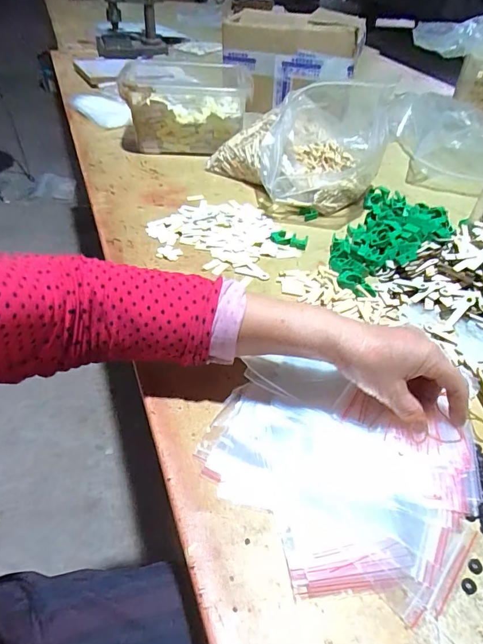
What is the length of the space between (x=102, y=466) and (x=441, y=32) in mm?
1344

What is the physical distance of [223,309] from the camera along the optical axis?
1.084 feet

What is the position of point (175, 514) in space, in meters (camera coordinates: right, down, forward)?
(-0.052, 0.151, 0.313)

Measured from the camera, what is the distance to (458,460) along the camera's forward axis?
1.138ft

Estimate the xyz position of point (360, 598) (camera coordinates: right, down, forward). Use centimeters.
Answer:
(8.4, 19.4, 27.8)

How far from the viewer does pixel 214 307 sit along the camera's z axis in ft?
1.086

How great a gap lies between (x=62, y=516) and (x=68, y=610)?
2.340 feet

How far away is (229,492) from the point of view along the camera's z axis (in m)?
0.327

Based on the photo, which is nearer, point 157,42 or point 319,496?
point 319,496

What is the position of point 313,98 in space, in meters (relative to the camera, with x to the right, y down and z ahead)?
(0.109, -0.338, 0.622)

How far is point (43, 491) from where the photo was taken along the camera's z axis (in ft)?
3.308

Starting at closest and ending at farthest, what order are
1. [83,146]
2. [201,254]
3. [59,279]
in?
[59,279] → [201,254] → [83,146]

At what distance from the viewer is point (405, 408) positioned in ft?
1.157

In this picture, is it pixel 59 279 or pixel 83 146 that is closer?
pixel 59 279

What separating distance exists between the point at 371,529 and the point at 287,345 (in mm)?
158

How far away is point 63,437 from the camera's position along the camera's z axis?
1093 millimetres

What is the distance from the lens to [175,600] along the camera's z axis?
1.153 feet

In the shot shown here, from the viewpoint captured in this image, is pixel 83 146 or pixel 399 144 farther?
pixel 399 144

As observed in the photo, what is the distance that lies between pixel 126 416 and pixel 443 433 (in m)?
0.941

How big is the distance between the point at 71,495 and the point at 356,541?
906 mm

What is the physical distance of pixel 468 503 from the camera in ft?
1.071

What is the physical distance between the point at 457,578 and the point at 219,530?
179 millimetres

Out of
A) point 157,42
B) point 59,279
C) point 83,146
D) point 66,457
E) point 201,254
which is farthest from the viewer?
point 157,42
